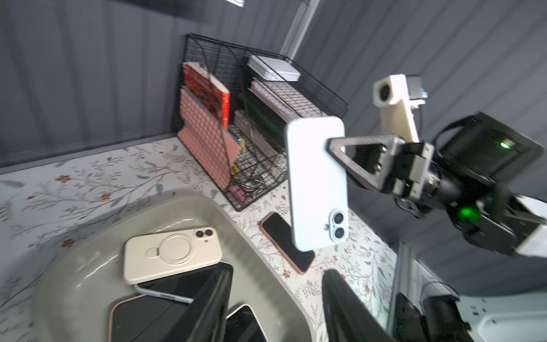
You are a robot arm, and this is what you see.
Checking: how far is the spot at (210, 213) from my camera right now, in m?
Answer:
0.400 meters, roughly.
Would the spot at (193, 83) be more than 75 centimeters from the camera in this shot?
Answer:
no
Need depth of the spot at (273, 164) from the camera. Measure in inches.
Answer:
The depth is 25.1 inches.
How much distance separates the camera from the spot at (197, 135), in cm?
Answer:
49.0 centimeters, roughly.
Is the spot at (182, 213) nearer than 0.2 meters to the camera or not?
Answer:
no
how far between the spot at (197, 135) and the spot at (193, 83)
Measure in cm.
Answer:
I get 11.5 centimeters.
